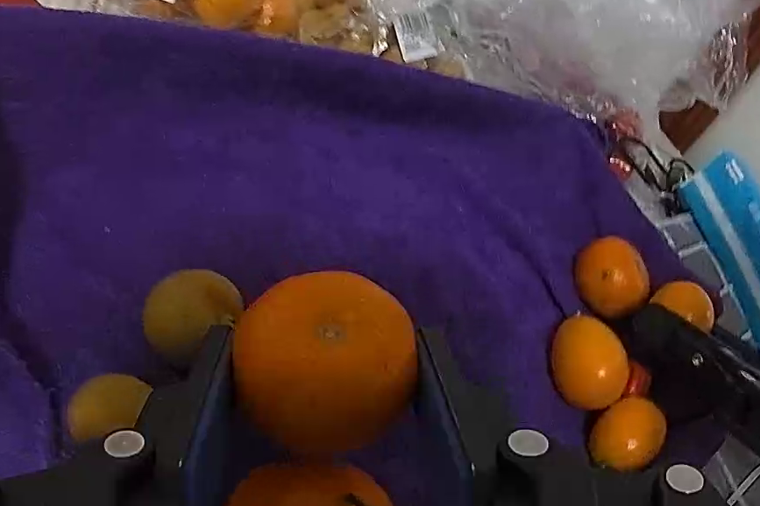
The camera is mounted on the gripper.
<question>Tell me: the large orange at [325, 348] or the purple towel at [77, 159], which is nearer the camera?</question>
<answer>large orange</answer>
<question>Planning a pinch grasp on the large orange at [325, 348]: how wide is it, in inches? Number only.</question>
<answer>1.5</answer>
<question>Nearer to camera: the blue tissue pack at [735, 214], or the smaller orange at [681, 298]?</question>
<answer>smaller orange</answer>
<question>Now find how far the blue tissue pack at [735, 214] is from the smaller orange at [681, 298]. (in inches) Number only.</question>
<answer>8.3</answer>
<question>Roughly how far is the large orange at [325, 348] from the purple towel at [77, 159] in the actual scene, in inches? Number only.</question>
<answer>4.6</answer>
